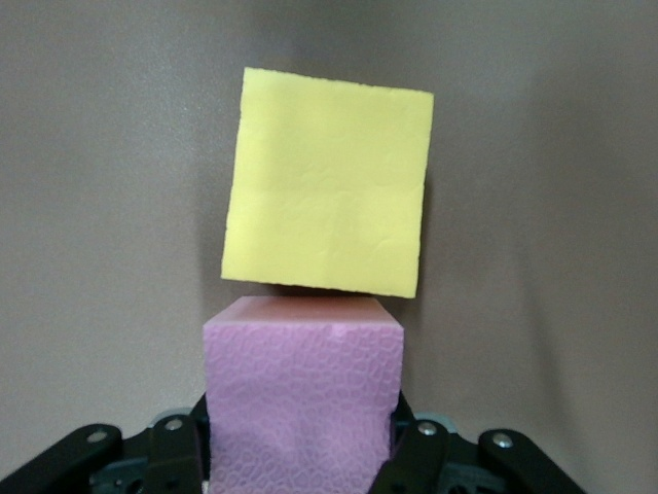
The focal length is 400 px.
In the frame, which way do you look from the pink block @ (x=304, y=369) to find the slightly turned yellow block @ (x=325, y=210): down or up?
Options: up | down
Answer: up
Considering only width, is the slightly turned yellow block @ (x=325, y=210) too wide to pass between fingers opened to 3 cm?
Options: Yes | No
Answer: Yes
